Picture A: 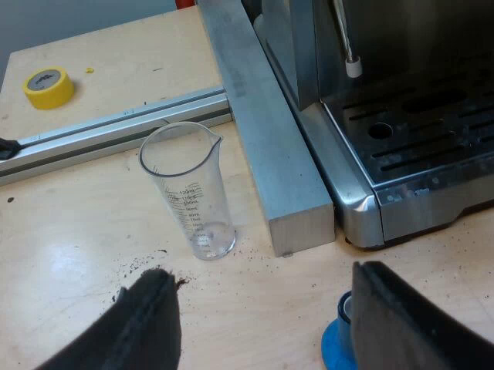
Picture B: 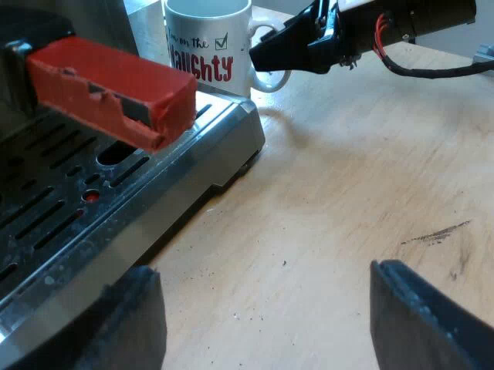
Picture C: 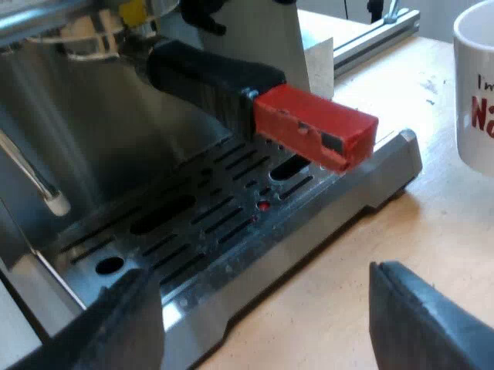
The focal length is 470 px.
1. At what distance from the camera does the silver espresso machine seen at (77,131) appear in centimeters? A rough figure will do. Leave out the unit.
32
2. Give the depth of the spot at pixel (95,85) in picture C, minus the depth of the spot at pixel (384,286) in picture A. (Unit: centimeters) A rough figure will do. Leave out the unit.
22
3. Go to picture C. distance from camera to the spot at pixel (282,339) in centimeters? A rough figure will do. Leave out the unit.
32
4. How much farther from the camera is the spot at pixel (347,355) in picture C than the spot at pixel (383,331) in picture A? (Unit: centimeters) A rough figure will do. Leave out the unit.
21
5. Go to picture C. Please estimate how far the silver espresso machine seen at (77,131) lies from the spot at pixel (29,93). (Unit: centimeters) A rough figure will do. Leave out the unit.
4
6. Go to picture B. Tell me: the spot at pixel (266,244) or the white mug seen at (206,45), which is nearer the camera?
spot at pixel (266,244)
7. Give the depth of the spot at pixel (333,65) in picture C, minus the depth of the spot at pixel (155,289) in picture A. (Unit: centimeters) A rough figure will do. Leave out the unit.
45
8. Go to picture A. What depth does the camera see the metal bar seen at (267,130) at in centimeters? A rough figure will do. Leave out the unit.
42
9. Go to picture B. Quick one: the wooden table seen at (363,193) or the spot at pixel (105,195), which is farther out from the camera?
wooden table seen at (363,193)
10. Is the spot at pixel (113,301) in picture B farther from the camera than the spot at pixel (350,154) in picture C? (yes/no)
No
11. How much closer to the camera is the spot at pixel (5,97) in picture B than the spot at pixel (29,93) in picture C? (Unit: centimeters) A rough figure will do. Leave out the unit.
15
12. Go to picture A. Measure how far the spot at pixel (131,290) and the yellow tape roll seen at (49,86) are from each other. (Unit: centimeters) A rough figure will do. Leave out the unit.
54
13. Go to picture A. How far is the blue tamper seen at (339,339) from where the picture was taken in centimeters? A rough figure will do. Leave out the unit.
30
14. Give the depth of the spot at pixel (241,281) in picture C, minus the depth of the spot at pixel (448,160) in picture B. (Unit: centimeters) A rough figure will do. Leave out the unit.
-11
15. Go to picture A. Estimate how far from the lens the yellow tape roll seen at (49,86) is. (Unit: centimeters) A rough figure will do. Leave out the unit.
57
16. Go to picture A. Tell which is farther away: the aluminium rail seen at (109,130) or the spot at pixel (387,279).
aluminium rail seen at (109,130)
